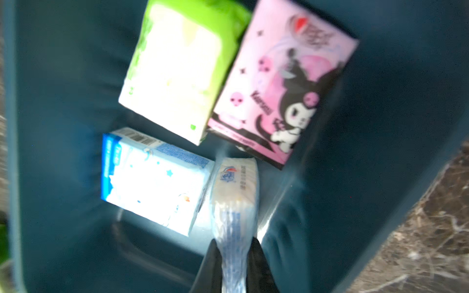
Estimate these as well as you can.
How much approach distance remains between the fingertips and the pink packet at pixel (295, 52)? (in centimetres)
Approx. 2.7 cm.
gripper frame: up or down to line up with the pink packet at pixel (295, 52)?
Up.
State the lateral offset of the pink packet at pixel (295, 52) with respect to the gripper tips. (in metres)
0.030 m to the right.
